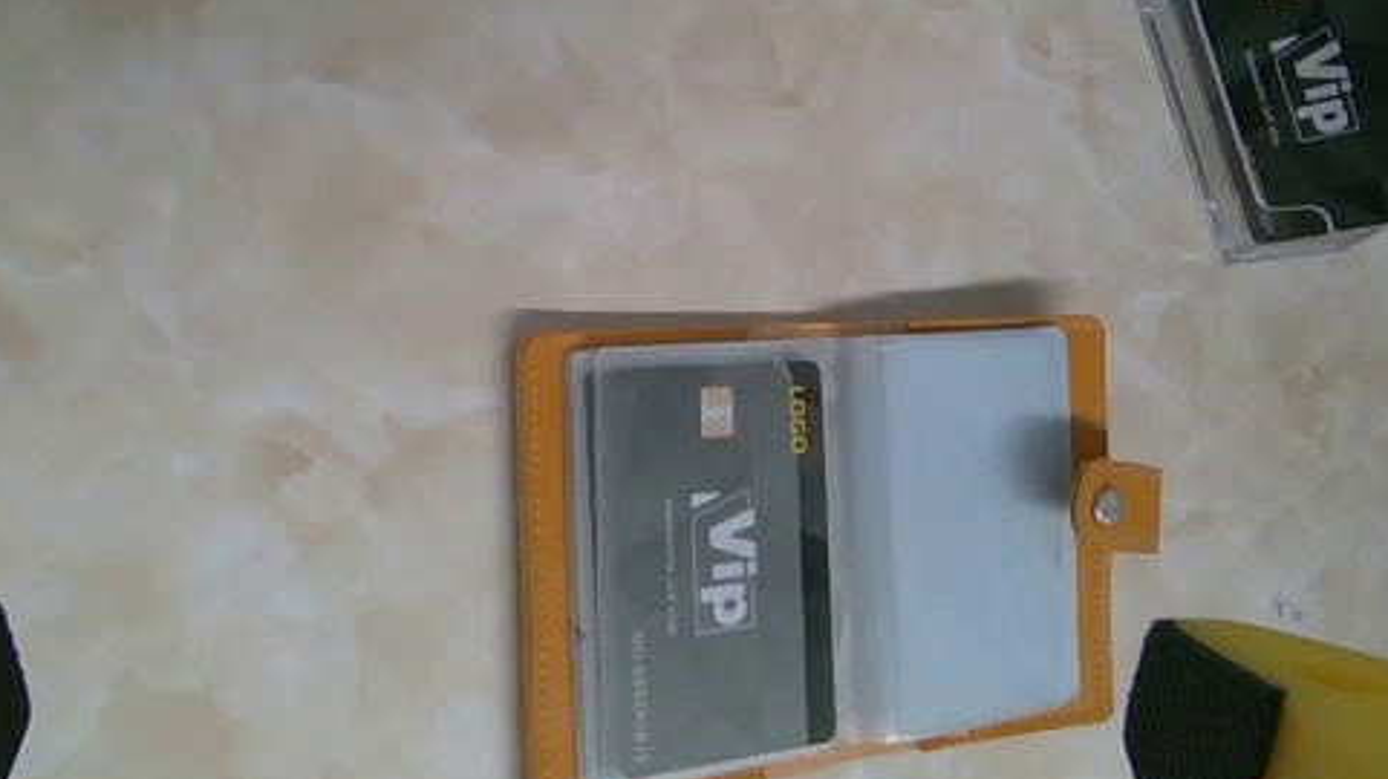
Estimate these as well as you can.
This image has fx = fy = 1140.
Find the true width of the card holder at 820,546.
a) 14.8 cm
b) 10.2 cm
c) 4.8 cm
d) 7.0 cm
b
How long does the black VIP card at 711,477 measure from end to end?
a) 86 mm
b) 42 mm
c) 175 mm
a
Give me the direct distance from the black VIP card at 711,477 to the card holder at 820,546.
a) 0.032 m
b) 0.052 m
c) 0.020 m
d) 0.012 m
a
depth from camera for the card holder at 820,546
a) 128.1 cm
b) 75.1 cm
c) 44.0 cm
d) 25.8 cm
d
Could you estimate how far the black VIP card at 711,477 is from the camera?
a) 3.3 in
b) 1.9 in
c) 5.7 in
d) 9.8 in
d
